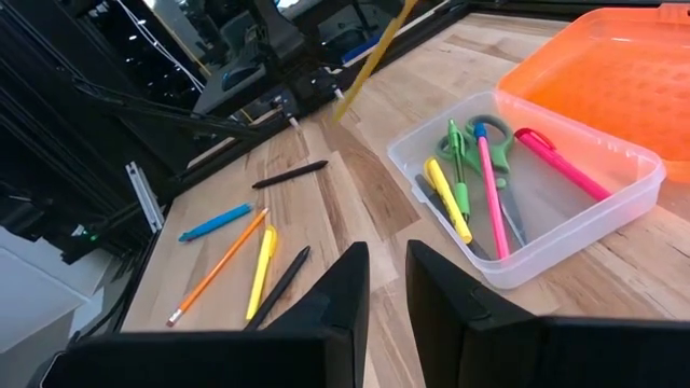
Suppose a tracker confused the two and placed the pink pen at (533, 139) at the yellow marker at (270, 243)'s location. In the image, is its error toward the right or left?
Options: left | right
left
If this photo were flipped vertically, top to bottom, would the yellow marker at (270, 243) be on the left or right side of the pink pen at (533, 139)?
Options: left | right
left
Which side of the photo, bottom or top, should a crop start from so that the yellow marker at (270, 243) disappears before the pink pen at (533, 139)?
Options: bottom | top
bottom
